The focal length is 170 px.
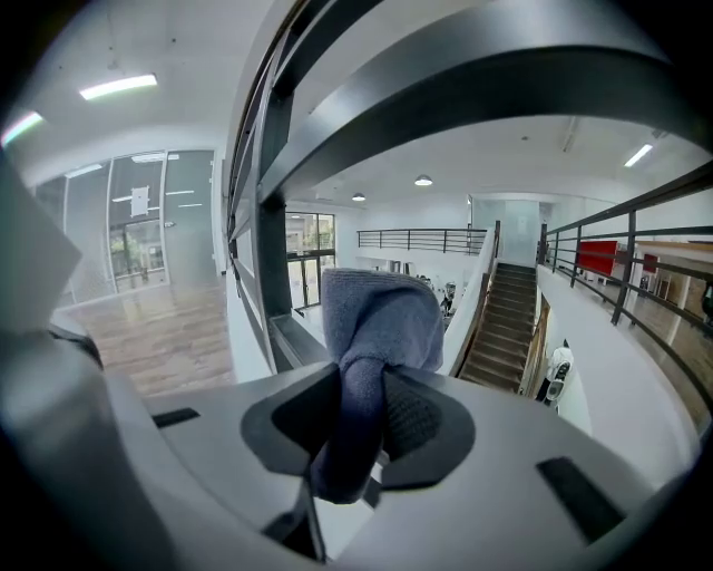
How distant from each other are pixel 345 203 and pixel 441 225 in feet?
15.096

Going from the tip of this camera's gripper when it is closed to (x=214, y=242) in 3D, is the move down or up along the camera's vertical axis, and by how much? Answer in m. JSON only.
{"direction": "up", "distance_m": 0.800}

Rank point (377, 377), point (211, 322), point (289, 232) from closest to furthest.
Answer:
point (377, 377) < point (211, 322) < point (289, 232)

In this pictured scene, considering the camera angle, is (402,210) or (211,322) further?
(402,210)

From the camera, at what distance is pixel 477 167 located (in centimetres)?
420.7

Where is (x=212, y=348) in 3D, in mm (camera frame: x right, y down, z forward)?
(-796, 369, 728)

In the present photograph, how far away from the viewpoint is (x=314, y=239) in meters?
7.958

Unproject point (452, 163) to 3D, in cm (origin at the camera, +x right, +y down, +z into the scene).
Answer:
(335.1, -410.9, 466.4)

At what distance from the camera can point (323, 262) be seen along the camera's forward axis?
330.88 inches

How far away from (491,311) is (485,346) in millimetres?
984

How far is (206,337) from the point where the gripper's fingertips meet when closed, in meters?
1.209

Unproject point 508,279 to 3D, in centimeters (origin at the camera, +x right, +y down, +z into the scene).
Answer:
(439.1, -7.0, 388.4)

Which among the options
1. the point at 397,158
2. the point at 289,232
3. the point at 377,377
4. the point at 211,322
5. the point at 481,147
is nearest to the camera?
the point at 377,377

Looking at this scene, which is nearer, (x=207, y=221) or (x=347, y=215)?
(x=207, y=221)

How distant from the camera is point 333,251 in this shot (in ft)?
28.626

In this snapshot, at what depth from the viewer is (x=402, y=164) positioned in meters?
5.489

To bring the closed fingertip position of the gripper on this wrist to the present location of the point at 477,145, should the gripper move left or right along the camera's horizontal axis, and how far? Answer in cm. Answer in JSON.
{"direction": "right", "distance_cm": 375.6}

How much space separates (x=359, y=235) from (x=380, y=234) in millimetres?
1535

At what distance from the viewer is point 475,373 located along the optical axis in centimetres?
284.6

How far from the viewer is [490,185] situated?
4.172 meters

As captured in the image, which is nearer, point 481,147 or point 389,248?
point 481,147

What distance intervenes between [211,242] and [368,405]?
3.821 m

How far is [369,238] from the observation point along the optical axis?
8.593 metres

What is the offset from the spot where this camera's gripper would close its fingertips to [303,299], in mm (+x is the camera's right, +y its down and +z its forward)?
(-2540, 801, 7809)

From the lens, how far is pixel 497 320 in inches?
131.88

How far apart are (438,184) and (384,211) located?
282.9 centimetres

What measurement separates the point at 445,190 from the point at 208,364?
7.153 meters
